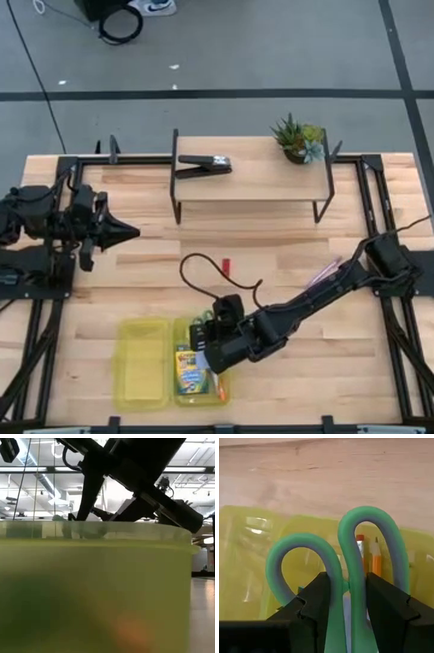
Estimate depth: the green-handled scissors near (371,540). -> 16.4 cm
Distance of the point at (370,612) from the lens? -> 9.6 cm
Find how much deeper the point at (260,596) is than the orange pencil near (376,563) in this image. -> 8.1 cm
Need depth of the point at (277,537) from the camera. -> 22.4 cm
